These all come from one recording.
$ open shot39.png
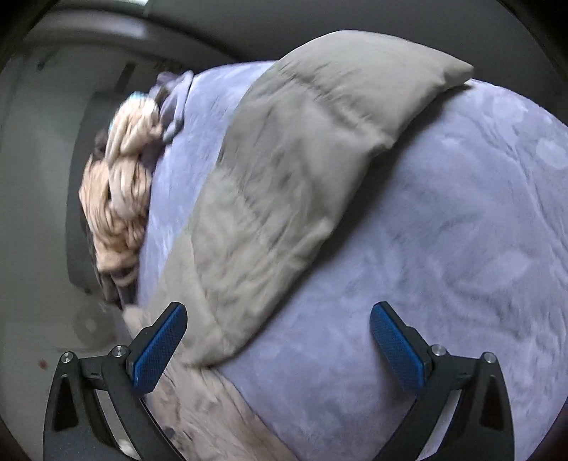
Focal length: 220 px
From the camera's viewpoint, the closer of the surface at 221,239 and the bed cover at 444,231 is the bed cover at 444,231.
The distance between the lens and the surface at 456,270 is 4 inches.
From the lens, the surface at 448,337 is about 4 inches away.
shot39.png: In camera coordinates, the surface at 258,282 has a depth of 7 inches.
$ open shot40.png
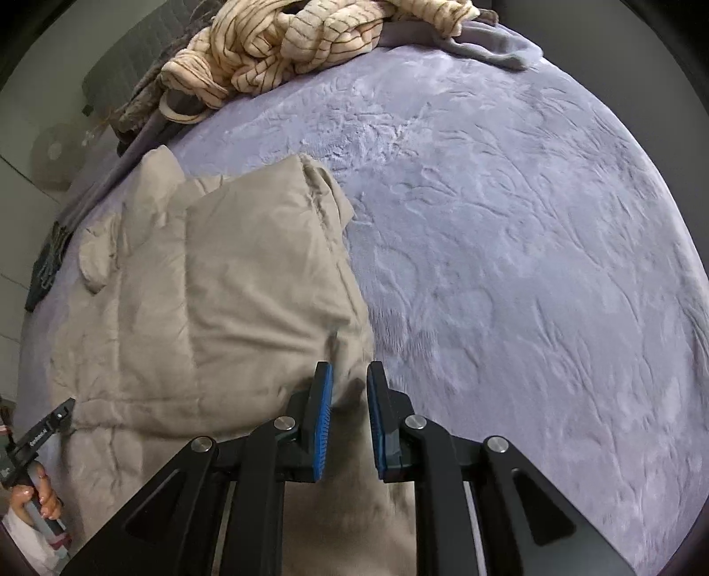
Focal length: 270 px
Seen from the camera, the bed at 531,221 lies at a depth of 6 inches.
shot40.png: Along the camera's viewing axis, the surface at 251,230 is 6 inches out.
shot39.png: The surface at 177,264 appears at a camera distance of 11 inches.
